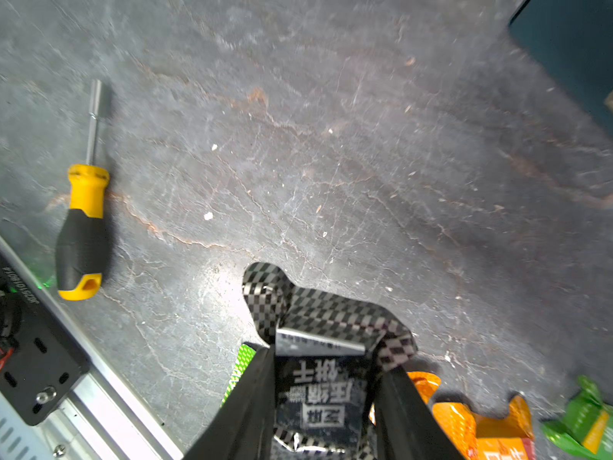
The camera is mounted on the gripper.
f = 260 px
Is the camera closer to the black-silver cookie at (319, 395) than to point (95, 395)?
yes
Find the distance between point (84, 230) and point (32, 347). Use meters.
roughly 0.116 meters
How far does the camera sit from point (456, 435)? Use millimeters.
roughly 203 millimeters
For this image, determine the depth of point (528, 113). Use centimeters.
roughly 21.0 centimeters
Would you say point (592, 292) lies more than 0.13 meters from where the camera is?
yes
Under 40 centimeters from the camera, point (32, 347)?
yes
